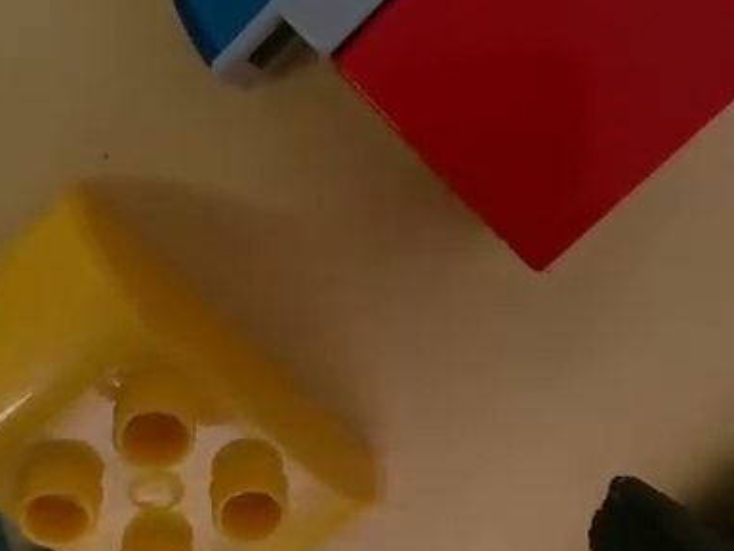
1. If you stuck a marker halfway between the yellow block at (96, 403) and the red block at (578, 31), which side of the marker would the yellow block at (96, 403) be on, left or right?
left
2. Which side of the frame, right or left, would you cut away to lose the yellow block at (96, 403) while keeping the red block at (578, 31)?
left
